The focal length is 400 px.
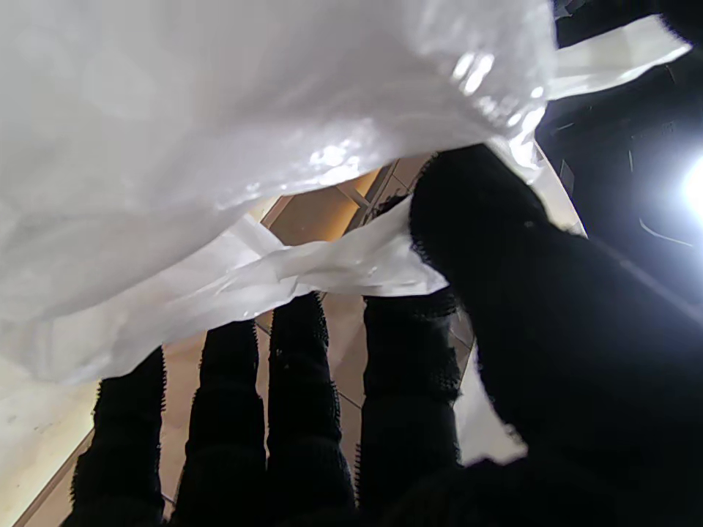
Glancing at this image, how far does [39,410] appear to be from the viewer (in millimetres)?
404

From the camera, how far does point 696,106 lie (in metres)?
2.72

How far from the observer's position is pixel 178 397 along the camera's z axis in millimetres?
472

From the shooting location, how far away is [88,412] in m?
0.42

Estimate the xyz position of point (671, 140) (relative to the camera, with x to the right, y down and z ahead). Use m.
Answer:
(2.092, -0.812, 2.780)

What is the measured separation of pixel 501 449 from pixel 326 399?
0.71m

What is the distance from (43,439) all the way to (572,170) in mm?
3652

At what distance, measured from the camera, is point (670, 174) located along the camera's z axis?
8.921ft

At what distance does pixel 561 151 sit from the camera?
3378 millimetres

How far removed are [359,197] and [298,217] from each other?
0.525ft

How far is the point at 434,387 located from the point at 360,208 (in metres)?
0.70

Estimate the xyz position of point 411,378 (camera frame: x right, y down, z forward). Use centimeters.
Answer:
(1.4, 2.6, 9.4)

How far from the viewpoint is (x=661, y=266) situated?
8.798ft

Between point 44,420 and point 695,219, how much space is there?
3.25m

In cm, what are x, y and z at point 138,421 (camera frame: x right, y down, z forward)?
(-6.3, 4.7, 11.3)

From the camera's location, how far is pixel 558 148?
339.5 centimetres

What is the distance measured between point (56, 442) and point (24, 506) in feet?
0.21

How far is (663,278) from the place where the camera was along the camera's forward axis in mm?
2687
